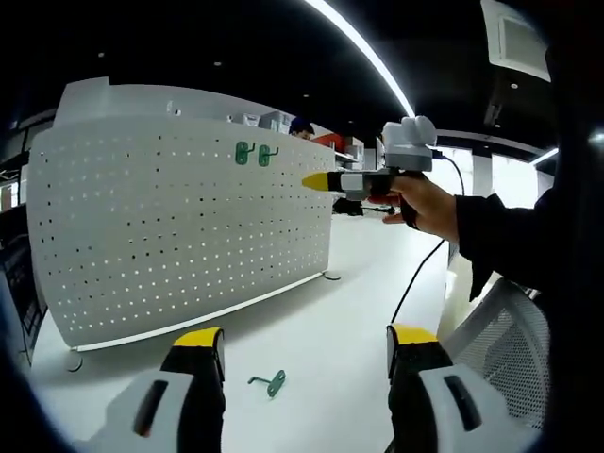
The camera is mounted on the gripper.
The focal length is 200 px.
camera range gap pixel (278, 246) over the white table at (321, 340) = 134 mm
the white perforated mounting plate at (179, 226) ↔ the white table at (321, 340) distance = 306 mm
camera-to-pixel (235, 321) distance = 350 mm
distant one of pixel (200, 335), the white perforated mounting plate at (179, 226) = the white perforated mounting plate at (179, 226)
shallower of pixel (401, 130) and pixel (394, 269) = pixel (401, 130)
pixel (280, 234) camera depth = 446 mm
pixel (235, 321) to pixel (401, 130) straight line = 418 mm
